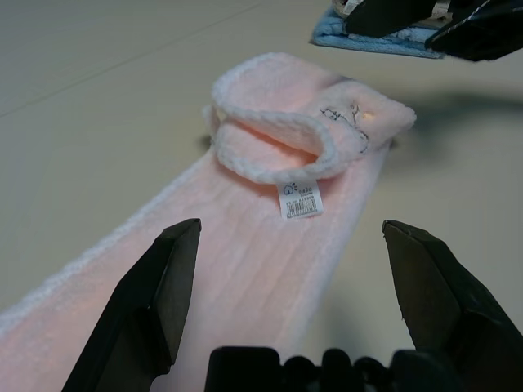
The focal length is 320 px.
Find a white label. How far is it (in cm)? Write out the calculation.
Pixel: (300, 199)
Edge pixels: (279, 202), (320, 196)
Size in pixels = sqrt((320 - 279)^2 + (202 - 196)^2) = 41 px
Physical size ≈ 2.7 cm
Distance = focal length * physical size / size in pixels = 320 * 2.7 / 41 = 21.1 cm
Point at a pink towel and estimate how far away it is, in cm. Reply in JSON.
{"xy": [298, 122], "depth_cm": 20.9}
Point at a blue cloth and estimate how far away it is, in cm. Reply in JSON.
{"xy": [407, 42], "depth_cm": 40.2}
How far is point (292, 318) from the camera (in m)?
0.179
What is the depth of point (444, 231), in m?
0.218
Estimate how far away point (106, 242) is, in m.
0.216
